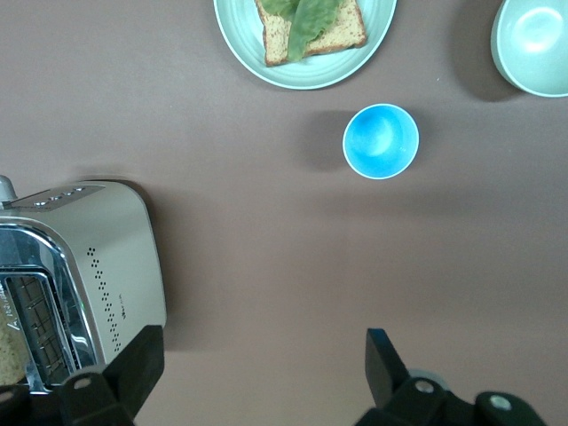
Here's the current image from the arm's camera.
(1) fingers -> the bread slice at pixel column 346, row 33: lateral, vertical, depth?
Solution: Right 75 mm; up 244 mm; forward 233 mm.
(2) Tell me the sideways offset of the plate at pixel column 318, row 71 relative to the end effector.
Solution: Right 47 mm.
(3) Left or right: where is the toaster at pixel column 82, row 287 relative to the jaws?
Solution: Left.
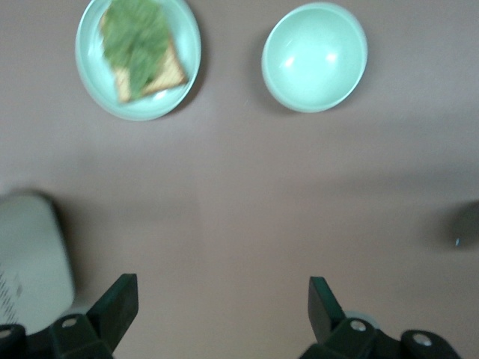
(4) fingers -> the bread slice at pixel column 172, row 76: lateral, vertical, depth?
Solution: Left 96 mm; up 199 mm; forward 296 mm.
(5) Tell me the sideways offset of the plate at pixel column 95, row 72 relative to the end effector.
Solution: Left 226 mm.
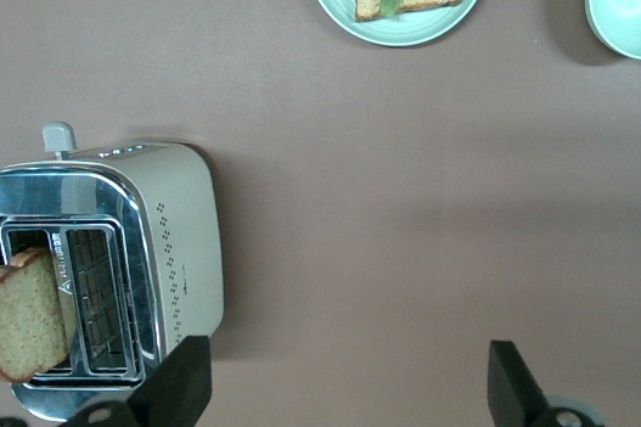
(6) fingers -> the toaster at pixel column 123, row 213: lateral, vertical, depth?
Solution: Left 208 mm; up 20 mm; forward 236 mm.
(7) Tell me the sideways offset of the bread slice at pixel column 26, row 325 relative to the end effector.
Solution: Left 293 mm.
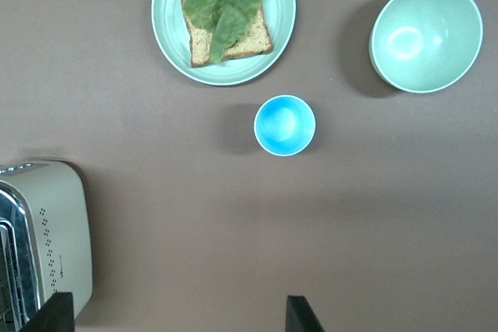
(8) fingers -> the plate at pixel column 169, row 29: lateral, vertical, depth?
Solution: Left 38 mm; up 243 mm; forward 372 mm.
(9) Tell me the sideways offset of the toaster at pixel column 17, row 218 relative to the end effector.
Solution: Left 198 mm.
